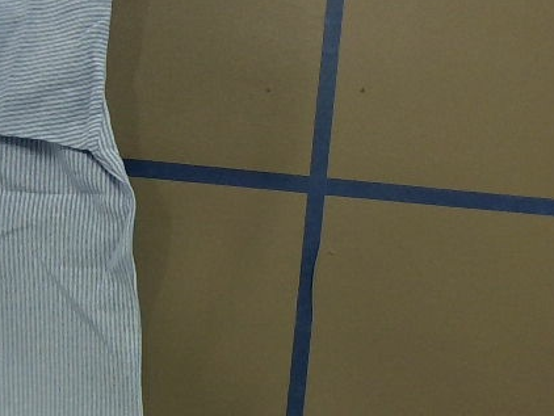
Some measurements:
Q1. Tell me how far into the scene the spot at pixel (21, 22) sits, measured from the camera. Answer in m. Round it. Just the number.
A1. 0.32

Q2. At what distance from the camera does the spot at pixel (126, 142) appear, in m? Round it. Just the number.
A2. 0.34

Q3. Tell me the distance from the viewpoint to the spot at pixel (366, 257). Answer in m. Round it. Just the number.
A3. 0.35

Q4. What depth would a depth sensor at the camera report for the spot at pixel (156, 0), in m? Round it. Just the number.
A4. 0.34

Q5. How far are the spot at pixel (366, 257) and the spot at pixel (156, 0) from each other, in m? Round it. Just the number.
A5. 0.19

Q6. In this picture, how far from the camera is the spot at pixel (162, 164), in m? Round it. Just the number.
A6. 0.34

